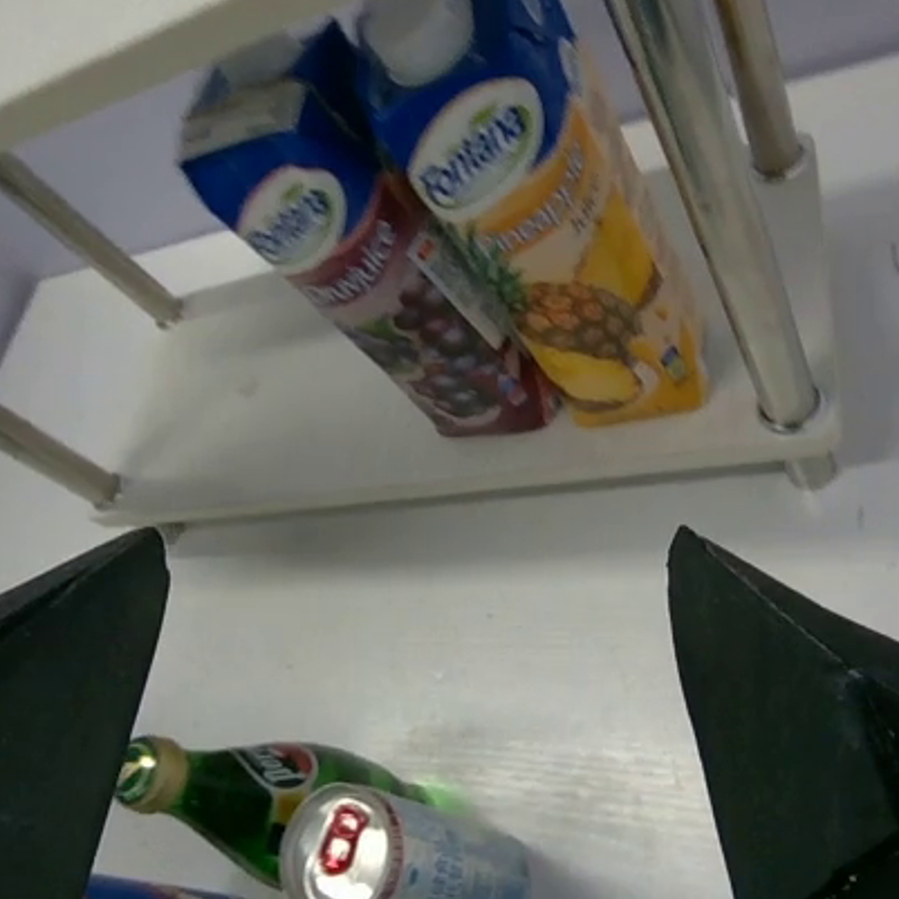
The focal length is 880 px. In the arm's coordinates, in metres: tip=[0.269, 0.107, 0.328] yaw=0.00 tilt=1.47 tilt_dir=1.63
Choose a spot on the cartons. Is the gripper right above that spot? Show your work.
Cartons: pixel (471, 245)
Spot straight below the gripper: (791, 836)
Gap right in the picture ≈ -0.040 m
Gap up in the picture ≈ 0.183 m
Picture right, in the arm's axes = (cos(yaw), sin(yaw)) = (cos(0.00), sin(0.00)) = (1.000, 0.000)
Picture up, in the arm's axes = (-sin(yaw), cos(yaw)) = (0.000, 1.000)
Move = gap right × picture right + gap up × picture up = -0.040 × (1.000, 0.000) + 0.183 × (0.000, 1.000) = (-0.040, 0.183) m
Target = tip + move = (0.269, 0.107) + (-0.040, 0.183) = (0.229, 0.290) m
Length of the move = √((-0.040)² + 0.183²) = 0.187 m
Lined up (within 0.02 m)? 0.187 ≥ 0.02, so no
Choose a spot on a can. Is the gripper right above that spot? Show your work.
Can: pixel (382, 862)
Spot straight below the gripper: (791, 836)
Gap right in the picture ≈ -0.126 m
Gap up in the picture ≈ -0.019 m
Picture right, in the arm's axes = (cos(yaw), sin(yaw)) = (cos(0.00), sin(0.00)) = (1.000, 0.000)
Picture up, in the arm's axes = (-sin(yaw), cos(yaw)) = (0.000, 1.000)
Move = gap right × picture right + gap up × picture up = -0.126 × (1.000, 0.000) + (-0.019) × (0.000, 1.000) = (-0.126, -0.019) m
Target = tip + move = (0.269, 0.107) + (-0.126, -0.019) = (0.143, 0.088) m
Length of the move = √((-0.126)² + (-0.019)²) = 0.127 m
Lined up (within 0.02 m)? 0.127 ≥ 0.02, so no
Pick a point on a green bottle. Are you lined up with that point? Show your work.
Green bottle: pixel (236, 783)
Spot straight below the gripper: (791, 836)
Gap right in the picture ≈ -0.189 m
Gap up in the picture ≈ 0.013 m
Picture right, in the arm's axes = (cos(yaw), sin(yaw)) = (cos(0.00), sin(0.00)) = (1.000, 0.000)
Picture up, in the arm's axes = (-sin(yaw), cos(yaw)) = (0.000, 1.000)
Move = gap right × picture right + gap up × picture up = -0.189 × (1.000, 0.000) + 0.013 × (0.000, 1.000) = (-0.189, 0.013) m
Target = tip + move = (0.269, 0.107) + (-0.189, 0.013) = (0.080, 0.120) m
Length of the move = √((-0.189)² + 0.013²) = 0.189 m
Lined up (within 0.02 m)? 0.189 ≥ 0.02, so no
